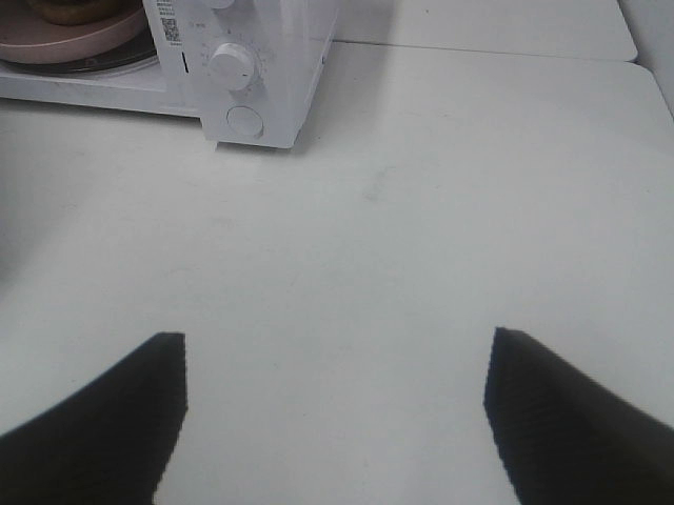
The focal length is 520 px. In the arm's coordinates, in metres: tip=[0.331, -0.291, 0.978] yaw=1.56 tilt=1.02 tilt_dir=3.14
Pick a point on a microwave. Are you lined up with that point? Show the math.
Microwave: at (230, 63)
Spot straight below the gripper: below the image
Offset right in the image ≈ -0.087 m
Offset up in the image ≈ 0.341 m
Image right, in the arm's axes = (cos(yaw), sin(yaw)) = (cos(1.56), sin(1.56)) = (0.011, 1.000)
Image up, in the arm's axes = (-sin(yaw), cos(yaw)) = (-1.000, 0.011)
Move = offset right * image right + offset up * image up = -0.087 * (0.011, 1.000) + 0.341 * (-1.000, 0.011) = (-0.342, -0.083) m
Target = tip + move = (0.331, -0.291) + (-0.342, -0.083) = (-0.011, -0.374) m
Distance to move = sqrt((-0.342)^2 + (-0.083)^2) = 0.352 m
Lined up (within 0.02 m)? 0.352 >= 0.02, so no
